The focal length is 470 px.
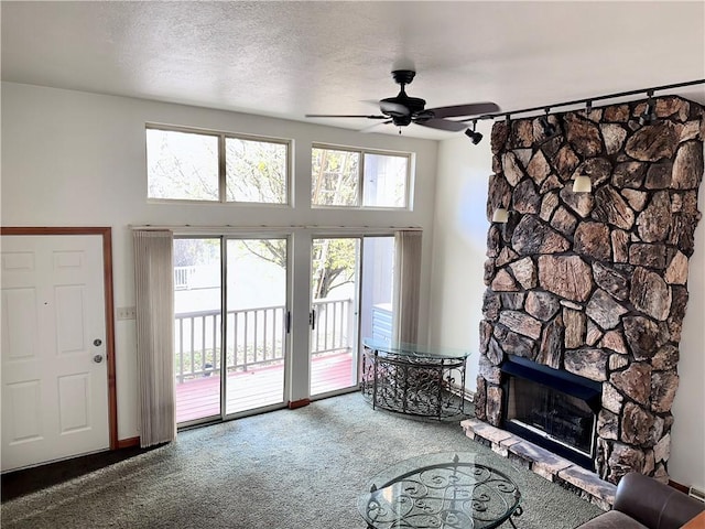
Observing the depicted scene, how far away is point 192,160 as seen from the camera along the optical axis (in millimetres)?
4512

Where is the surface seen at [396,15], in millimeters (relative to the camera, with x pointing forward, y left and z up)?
(2109, -196, 1117)

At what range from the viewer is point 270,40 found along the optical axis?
247 cm

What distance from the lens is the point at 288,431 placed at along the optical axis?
4.70 metres

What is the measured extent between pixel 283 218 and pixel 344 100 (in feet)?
5.06

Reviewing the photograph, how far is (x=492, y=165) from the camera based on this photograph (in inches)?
189

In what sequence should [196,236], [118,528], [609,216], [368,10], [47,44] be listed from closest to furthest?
1. [368,10]
2. [47,44]
3. [118,528]
4. [609,216]
5. [196,236]

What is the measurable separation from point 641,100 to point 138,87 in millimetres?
3854

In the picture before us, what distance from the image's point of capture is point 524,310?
449cm

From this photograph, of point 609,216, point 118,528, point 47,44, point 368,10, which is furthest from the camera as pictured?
point 609,216

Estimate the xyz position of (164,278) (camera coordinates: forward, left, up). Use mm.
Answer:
(4262, 1706, -125)

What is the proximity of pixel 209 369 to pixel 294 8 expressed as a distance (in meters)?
3.95

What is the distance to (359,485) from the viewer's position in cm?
380

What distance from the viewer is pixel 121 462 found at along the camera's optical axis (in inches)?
159

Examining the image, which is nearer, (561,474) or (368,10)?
(368,10)

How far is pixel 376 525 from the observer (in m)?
2.88

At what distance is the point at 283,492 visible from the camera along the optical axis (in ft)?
12.1

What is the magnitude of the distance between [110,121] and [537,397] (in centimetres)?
462

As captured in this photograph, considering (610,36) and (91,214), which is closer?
(610,36)

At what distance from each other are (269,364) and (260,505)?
81.9 inches

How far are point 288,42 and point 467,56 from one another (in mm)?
1014

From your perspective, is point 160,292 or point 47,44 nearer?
point 47,44

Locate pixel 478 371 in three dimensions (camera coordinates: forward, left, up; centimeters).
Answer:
(505, -136, -116)
